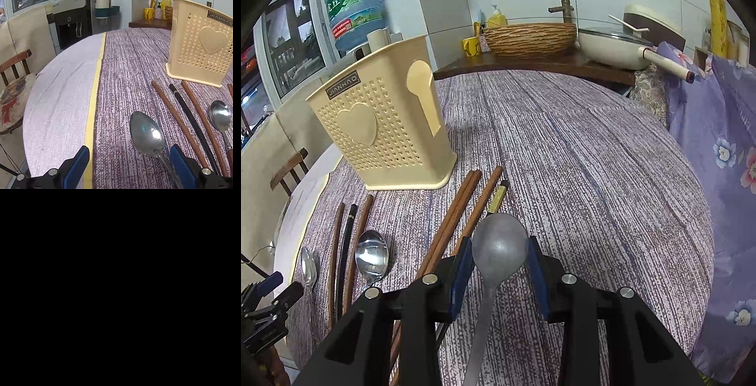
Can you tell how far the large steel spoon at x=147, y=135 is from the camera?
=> 12.5 centimetres
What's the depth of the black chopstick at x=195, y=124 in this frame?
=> 14.3 centimetres
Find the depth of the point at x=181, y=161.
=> 7.6 centimetres
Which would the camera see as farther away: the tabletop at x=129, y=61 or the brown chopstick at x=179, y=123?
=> the tabletop
